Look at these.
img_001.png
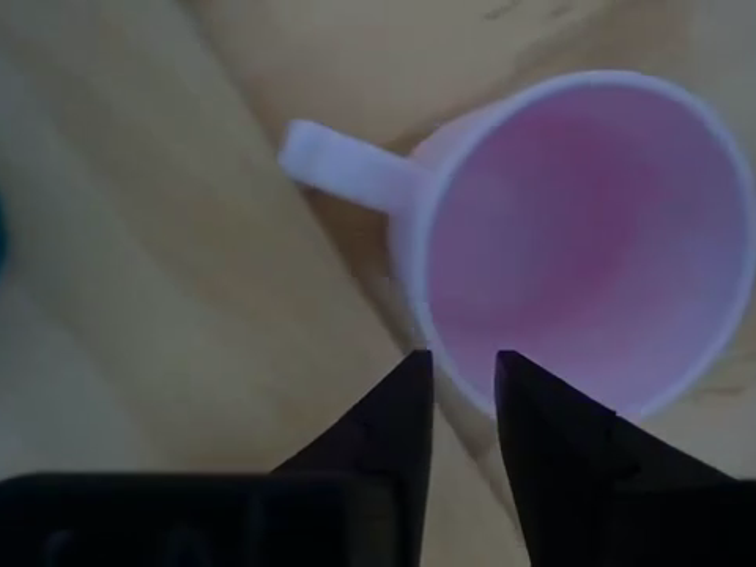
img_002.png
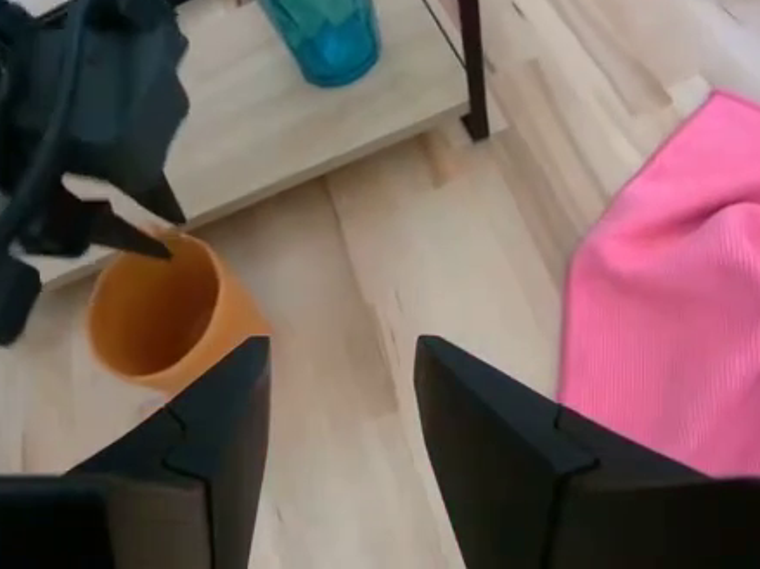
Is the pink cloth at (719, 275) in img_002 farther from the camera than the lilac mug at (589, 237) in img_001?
yep
